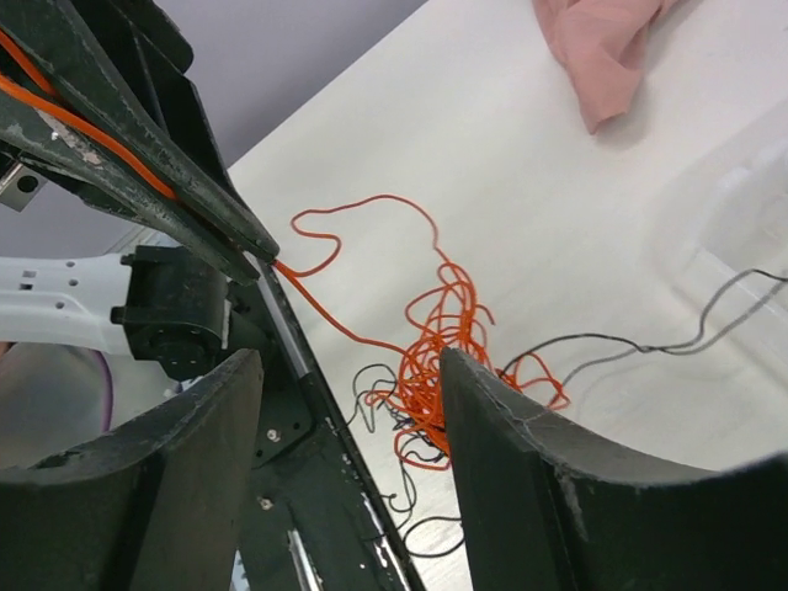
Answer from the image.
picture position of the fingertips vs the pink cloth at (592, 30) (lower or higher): lower
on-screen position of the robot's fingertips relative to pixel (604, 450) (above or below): above
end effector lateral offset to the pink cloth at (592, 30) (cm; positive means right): 19
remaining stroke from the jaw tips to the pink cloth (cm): 34
